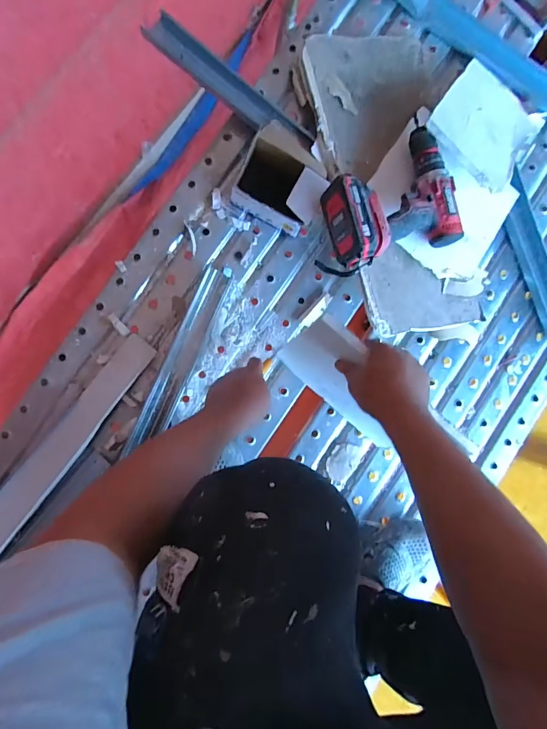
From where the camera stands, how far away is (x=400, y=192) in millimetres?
632

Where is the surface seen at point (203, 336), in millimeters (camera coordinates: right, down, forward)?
(-119, -47, 648)

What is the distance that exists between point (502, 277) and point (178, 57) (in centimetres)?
69.3

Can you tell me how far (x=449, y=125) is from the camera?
62.6 centimetres

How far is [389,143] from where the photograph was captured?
664 mm

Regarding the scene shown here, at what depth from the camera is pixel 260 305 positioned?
0.680 metres

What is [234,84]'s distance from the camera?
0.649 m

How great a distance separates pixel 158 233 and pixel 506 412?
73.3 centimetres

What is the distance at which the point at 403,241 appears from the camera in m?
0.654

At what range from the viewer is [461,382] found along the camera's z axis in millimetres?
734

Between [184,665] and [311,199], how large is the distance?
0.595 metres

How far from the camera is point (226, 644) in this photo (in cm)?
25.1

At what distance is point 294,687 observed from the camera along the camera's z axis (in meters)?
0.247

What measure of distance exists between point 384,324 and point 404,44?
0.514 m

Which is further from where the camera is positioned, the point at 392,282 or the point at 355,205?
the point at 392,282

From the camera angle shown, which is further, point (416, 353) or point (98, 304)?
point (416, 353)

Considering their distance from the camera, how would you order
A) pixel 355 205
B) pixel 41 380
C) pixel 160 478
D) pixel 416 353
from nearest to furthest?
pixel 160 478 < pixel 355 205 < pixel 41 380 < pixel 416 353

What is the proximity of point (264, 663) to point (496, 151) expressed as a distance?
0.792 metres

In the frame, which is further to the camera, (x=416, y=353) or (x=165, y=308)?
(x=416, y=353)

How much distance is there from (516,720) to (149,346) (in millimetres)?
600

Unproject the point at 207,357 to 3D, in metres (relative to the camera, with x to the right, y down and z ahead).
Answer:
(-0.113, -0.011, 0.661)

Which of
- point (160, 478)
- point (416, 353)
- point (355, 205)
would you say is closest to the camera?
point (160, 478)

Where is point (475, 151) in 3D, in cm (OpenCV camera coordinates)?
(33.5, -35.4, 63.7)
